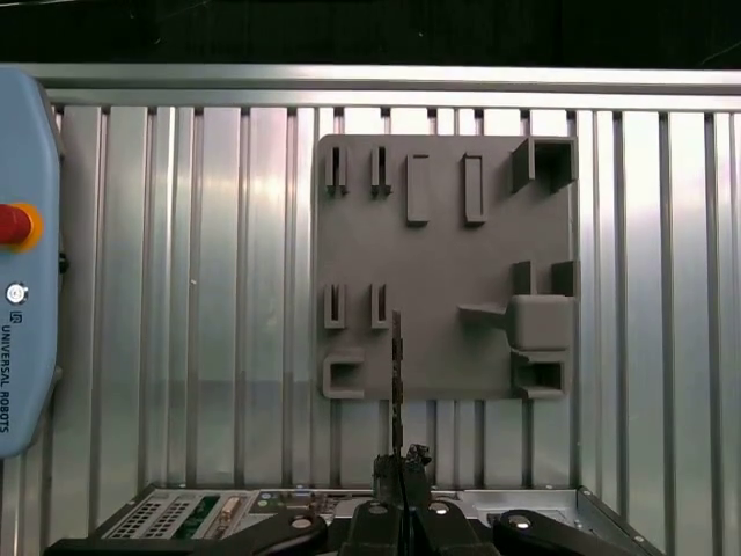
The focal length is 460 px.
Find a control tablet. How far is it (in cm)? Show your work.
Location: (24, 336)
Opposite edges: (30, 78), (30, 444)
Size in pixels = 444 - 78 = 366 px
True size ≈ 27.8 cm
Depth = focal length * true size / size in pixels = 460 * 27.8 / 366 = 34.9 cm
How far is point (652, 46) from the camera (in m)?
1.25
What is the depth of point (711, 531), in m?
0.38
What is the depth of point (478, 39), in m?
1.23
